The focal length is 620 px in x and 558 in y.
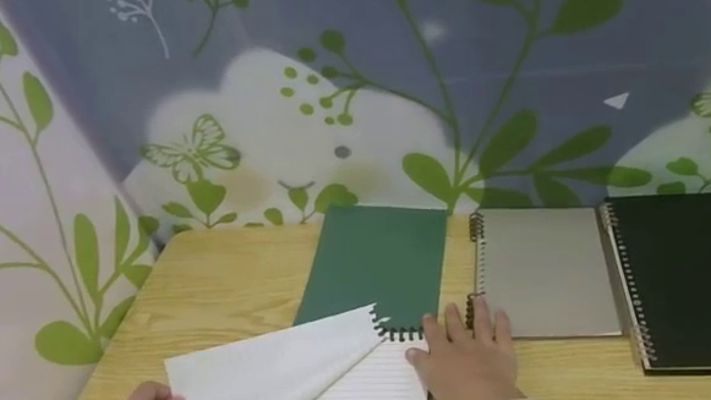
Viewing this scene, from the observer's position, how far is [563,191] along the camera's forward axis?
694 millimetres

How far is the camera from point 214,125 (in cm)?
73.0

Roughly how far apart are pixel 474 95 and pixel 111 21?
14.58 inches

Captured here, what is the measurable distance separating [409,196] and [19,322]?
419 millimetres

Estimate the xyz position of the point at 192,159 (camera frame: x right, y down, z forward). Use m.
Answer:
(-0.189, -0.051, 0.764)

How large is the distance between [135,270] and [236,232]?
130mm

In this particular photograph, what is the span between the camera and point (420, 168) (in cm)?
71.0

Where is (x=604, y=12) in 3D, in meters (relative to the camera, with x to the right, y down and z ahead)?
(0.220, -0.184, 0.538)

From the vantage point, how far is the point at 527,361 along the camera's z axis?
0.547 meters

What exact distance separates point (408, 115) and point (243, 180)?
232 mm

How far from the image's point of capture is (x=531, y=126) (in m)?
0.643

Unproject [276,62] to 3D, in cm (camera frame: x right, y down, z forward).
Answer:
(-7.7, -15.2, 64.7)

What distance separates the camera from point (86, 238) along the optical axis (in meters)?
0.671

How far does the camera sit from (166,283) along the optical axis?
0.770m

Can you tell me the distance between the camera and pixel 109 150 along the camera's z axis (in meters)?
0.780

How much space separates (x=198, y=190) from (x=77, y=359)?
0.256 m

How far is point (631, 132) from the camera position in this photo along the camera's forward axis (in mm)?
627
